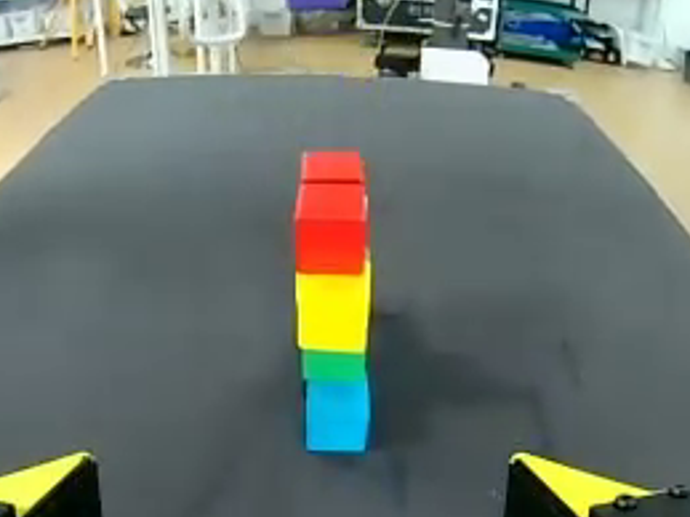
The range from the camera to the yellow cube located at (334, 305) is 24.2 cm.
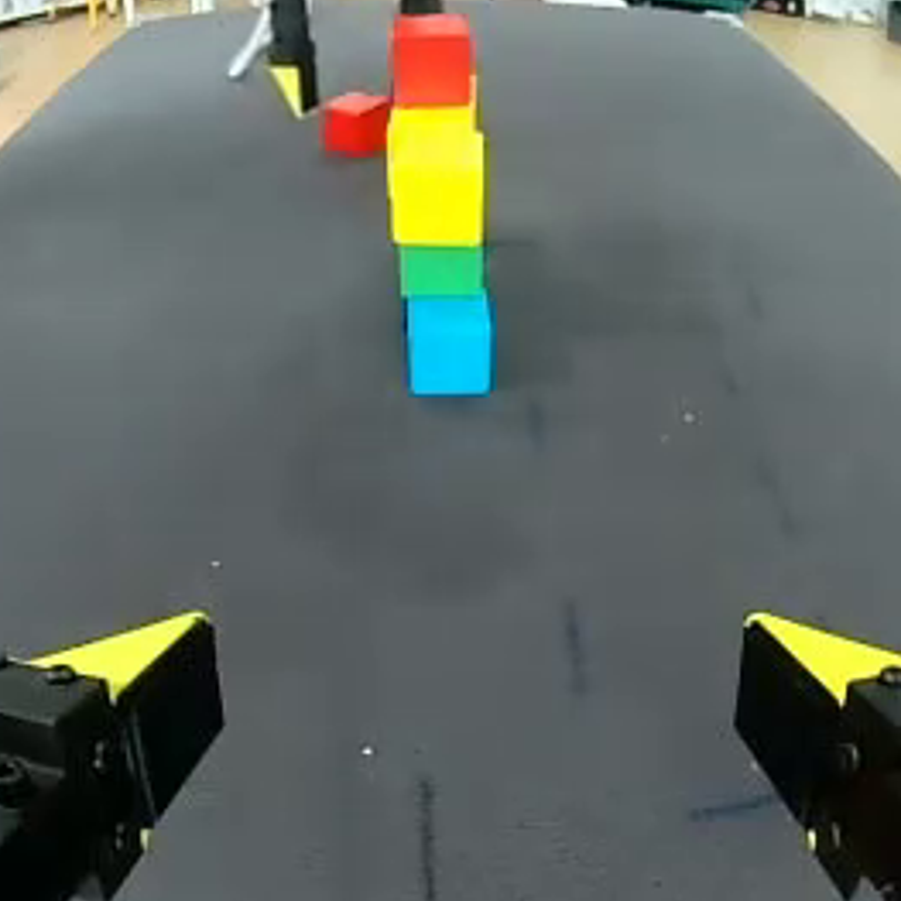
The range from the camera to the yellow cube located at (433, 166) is 23.0 cm.
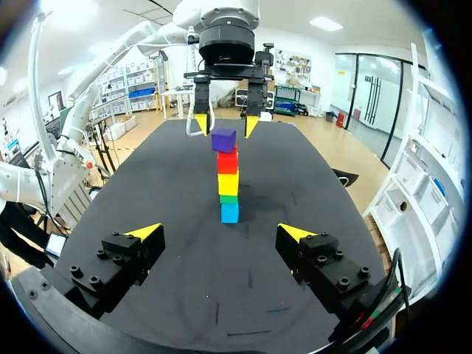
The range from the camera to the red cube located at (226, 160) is 23.2 cm.
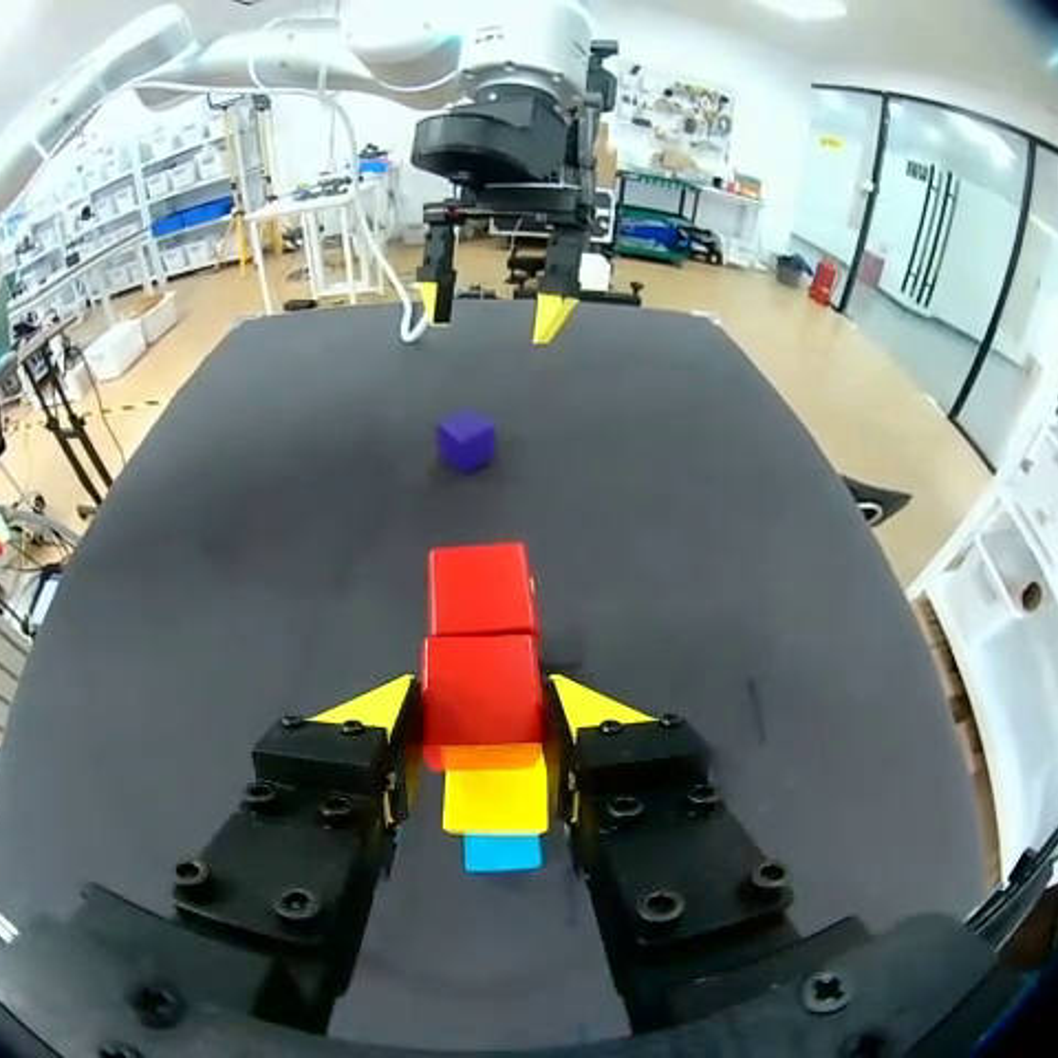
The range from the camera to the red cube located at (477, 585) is 13.0 cm.
